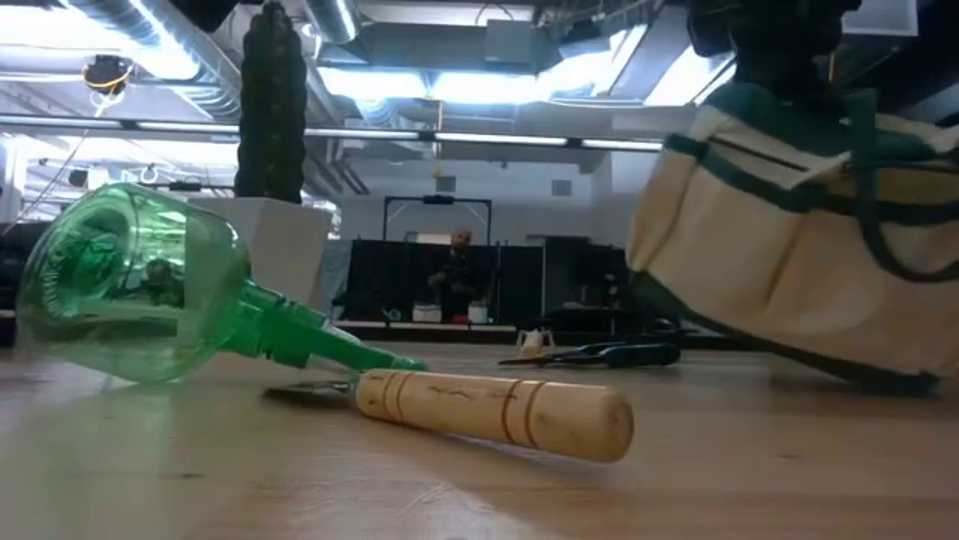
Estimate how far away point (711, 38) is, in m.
0.42
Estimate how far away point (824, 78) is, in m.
0.40
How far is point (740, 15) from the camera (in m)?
0.40
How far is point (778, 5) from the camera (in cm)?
34.5
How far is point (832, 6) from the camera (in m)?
0.34
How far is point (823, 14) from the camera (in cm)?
34.9
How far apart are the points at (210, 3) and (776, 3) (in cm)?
43.2
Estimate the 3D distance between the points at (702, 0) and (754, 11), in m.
0.04
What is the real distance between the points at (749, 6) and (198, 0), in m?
0.43
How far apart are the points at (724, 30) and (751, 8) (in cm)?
3.3
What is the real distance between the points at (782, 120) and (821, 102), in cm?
4.2
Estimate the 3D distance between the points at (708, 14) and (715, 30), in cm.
1.8
